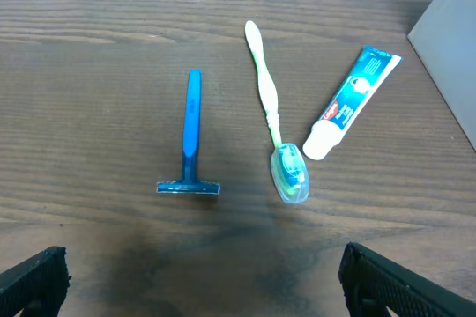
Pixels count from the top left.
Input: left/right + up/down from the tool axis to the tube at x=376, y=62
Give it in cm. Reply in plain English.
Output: The gripper is lined up with the tube once it moves 15.2 cm to the right and 4.0 cm up.
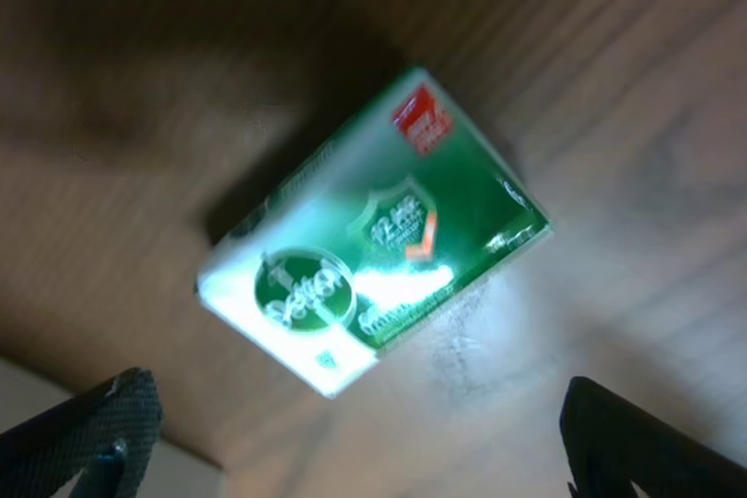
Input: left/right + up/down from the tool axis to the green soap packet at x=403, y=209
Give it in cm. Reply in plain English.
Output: The gripper is lined up with the green soap packet once it moves 1.2 cm to the right and 3.4 cm up.
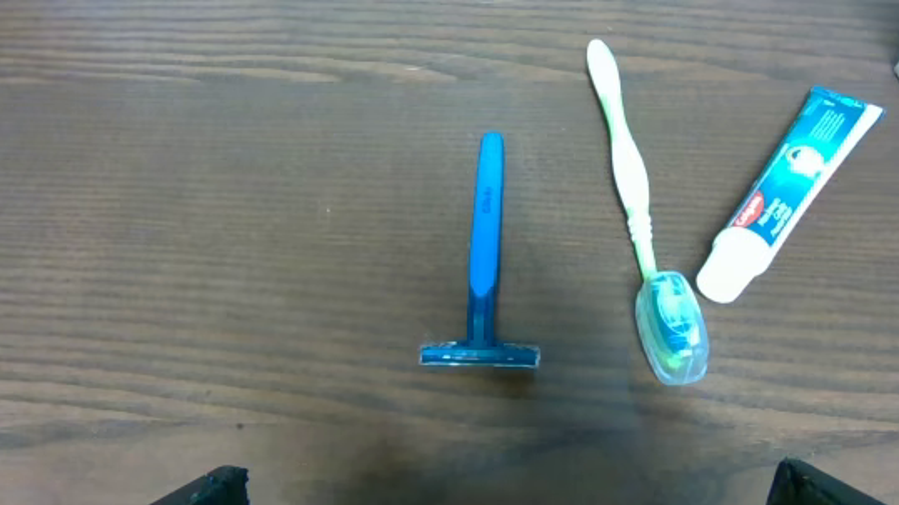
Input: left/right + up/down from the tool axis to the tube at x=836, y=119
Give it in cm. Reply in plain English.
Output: The gripper is lined up with the tube once it moves 15.2 cm to the right and 4.0 cm up.
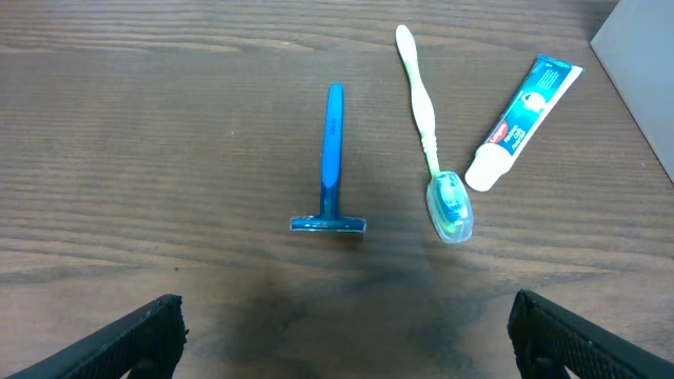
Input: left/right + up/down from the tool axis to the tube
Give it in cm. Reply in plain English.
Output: The gripper is lined up with the tube once it moves 15.2 cm to the right and 4.0 cm up.
